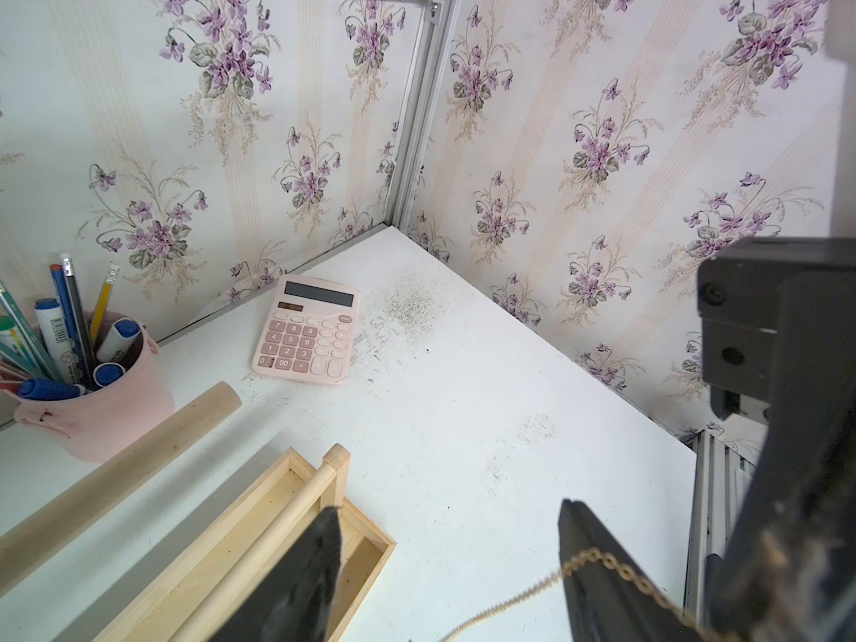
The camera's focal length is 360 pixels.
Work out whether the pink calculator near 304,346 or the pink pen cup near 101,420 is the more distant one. The pink calculator is more distant.
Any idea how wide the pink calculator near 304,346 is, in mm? About 118 millimeters across.
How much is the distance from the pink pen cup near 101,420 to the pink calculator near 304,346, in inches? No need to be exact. Best guess: 8 inches.
